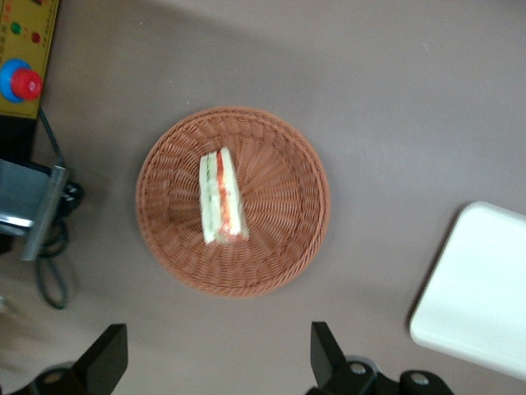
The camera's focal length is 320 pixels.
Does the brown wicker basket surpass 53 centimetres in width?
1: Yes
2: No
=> 2: No
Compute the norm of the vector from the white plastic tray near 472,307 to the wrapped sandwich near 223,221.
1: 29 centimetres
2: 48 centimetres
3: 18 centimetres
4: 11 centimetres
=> 2: 48 centimetres
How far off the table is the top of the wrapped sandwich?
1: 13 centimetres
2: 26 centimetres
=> 1: 13 centimetres
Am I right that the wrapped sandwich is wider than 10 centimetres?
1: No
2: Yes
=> 1: No
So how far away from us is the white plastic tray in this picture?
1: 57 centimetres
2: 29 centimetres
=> 1: 57 centimetres
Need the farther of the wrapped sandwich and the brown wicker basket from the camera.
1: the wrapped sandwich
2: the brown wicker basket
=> 2: the brown wicker basket
